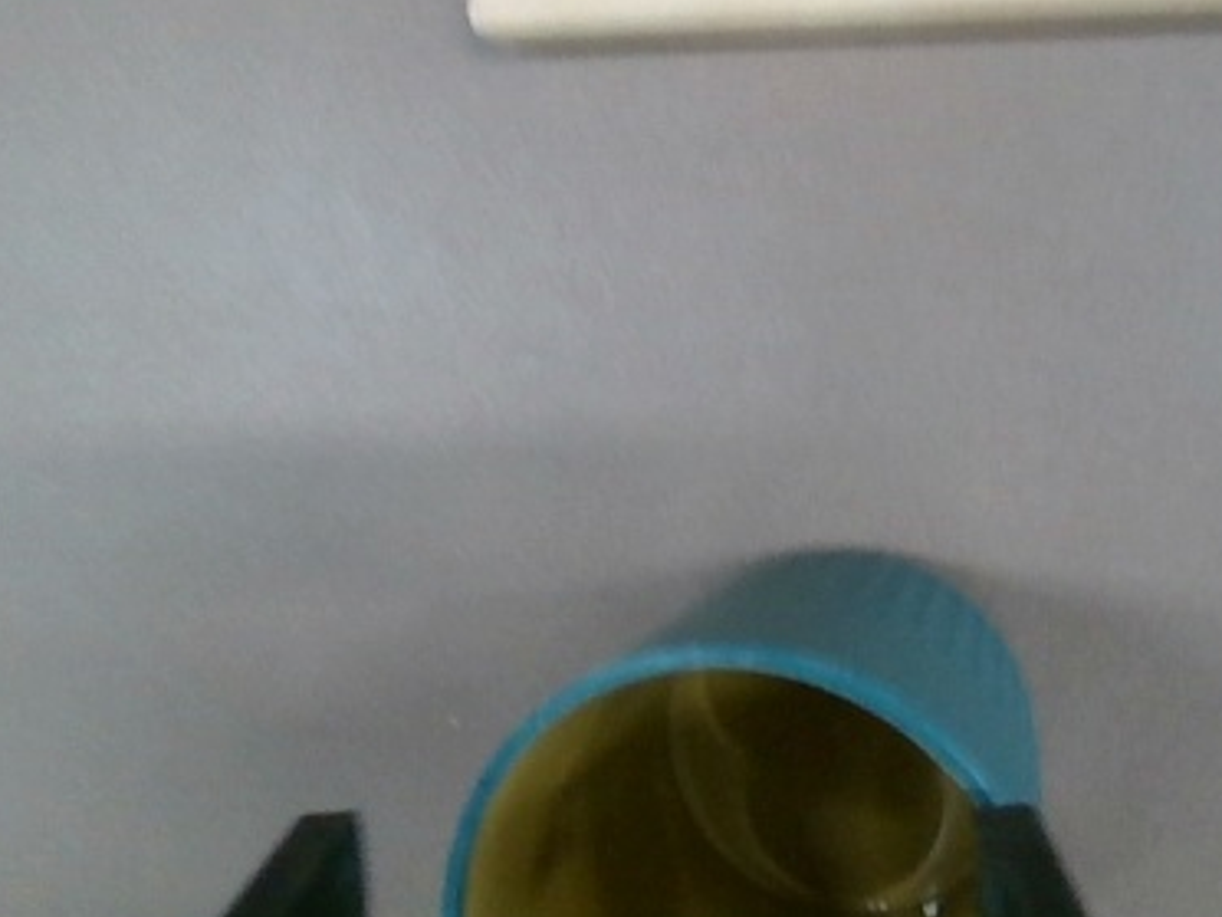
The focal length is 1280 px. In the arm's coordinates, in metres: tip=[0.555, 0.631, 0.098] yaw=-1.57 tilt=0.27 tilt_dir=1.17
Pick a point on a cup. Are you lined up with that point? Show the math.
Cup: at (714, 892)
Spot straight below the gripper: (805, 686)
Offset right in the image ≈ -0.015 m
Offset up in the image ≈ -0.036 m
Image right, in the arm's axes = (cos(yaw), sin(yaw)) = (cos(-1.57), sin(-1.57)) = (0.001, -1.000)
Image up, in the arm's axes = (-sin(yaw), cos(yaw)) = (1.000, 0.001)
Move = offset right * image right + offset up * image up = -0.015 * (0.001, -1.000) + (-0.036) * (1.000, 0.001) = (-0.036, 0.015) m
Goal = tip + move = (0.555, 0.631) + (-0.036, 0.015) = (0.519, 0.646) m
Length of the move = sqrt((-0.036)^2 + 0.015^2) = 0.039 m
Lined up (within 0.02 m)? 0.039 >= 0.02, so no
